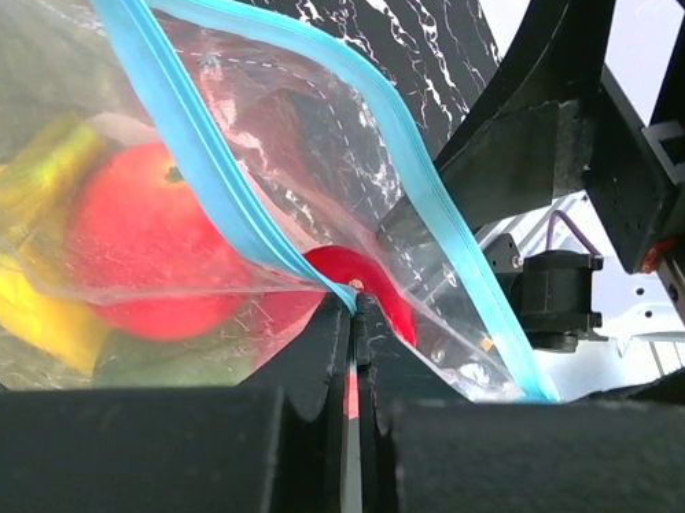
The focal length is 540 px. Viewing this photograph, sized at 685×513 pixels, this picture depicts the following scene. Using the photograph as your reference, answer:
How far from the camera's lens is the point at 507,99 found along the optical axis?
0.505ft

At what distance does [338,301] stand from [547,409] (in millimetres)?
98

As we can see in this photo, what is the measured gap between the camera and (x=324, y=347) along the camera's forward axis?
3.93 inches

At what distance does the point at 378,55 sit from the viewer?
51.7cm

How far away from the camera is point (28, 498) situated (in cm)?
3.2

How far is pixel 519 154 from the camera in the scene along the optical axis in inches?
6.79

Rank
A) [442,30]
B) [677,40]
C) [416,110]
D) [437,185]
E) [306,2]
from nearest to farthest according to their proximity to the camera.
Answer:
1. [677,40]
2. [437,185]
3. [306,2]
4. [416,110]
5. [442,30]

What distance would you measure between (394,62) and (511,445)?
540mm

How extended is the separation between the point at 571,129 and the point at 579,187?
3.2 cm

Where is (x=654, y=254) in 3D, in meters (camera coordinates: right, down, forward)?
(0.096, -0.001, 0.161)

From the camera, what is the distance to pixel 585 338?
45.4cm

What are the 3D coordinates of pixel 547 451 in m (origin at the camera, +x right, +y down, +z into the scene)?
(0.013, 0.012, 0.033)

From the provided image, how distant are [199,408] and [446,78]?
59.6 cm

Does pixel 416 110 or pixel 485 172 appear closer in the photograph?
pixel 485 172

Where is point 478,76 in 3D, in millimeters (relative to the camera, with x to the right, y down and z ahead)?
(161, -213, 618)

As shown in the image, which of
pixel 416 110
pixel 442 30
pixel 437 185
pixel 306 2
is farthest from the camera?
pixel 442 30

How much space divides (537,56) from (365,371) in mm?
104

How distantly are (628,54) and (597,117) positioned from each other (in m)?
0.56

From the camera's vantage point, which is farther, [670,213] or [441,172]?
[441,172]

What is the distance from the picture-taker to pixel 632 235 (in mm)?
165

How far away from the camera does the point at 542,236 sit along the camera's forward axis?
0.68 m

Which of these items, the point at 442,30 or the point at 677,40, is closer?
the point at 677,40

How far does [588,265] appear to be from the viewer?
0.44m
